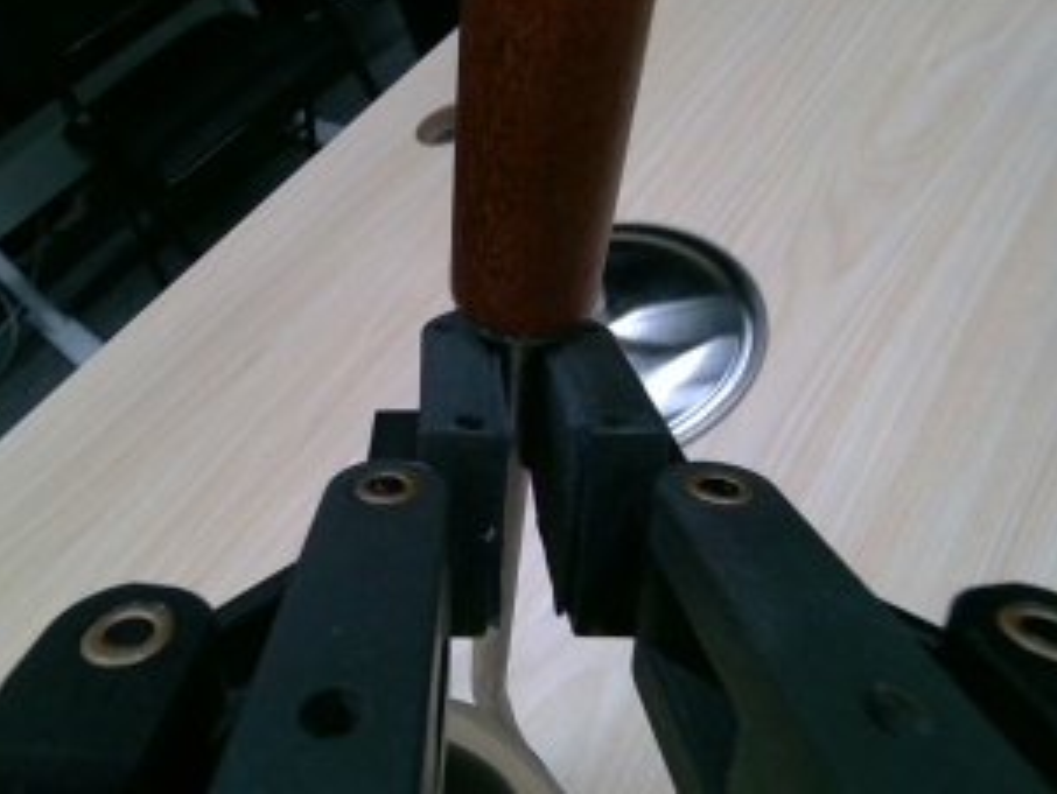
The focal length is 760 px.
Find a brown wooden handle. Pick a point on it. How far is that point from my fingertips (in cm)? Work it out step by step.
Where the fingertips would meet: at (526, 388), depth ≈ 11.2 cm
Brown wooden handle: at (554, 33), depth ≈ 7.6 cm
Ahead = object depth - fingertip depth = 7.6 - 11.2 = -3.6 cm
Right of the fingertips ≈ 0.0 cm
Down from the fingertips ≈ -3.6 cm
Total distance = sqrt(ahead^2 + right^2 + down^2) = sqrt((-3.6)^2 + 0.0^2 + (-3.6)^2) = 5.1 cm
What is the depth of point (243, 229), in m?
0.502
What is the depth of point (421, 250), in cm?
43.2
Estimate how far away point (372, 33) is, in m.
2.030
